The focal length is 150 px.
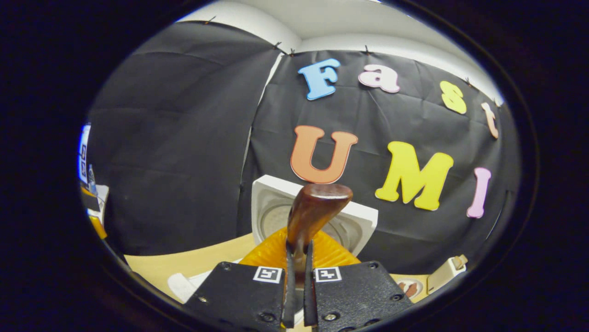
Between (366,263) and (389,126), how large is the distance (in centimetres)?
70.9

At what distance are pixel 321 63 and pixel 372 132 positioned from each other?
0.567m

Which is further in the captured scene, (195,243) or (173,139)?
(195,243)

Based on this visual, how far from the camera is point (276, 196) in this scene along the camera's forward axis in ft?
0.823

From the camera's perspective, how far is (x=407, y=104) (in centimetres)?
52.3

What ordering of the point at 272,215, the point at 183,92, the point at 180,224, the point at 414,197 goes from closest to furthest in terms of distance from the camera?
the point at 272,215 < the point at 414,197 < the point at 183,92 < the point at 180,224

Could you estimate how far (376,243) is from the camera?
54.1cm

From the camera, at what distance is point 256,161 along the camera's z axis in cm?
76.4

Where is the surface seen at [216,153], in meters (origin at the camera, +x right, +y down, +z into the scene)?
(-0.434, -0.094, 0.719)

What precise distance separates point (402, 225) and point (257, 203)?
650 millimetres

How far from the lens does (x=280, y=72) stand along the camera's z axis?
748 mm

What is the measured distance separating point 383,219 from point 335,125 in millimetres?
554

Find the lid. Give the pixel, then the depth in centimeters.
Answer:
[276,207], 25.8 centimeters

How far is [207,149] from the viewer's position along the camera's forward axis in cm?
71.3

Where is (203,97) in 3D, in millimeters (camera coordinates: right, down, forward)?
(-568, -495, 677)

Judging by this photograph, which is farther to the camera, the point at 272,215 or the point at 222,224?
the point at 222,224

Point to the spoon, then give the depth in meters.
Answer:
(317,207), 0.077 meters

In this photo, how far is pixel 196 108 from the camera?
68.3cm

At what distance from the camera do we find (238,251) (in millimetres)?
485
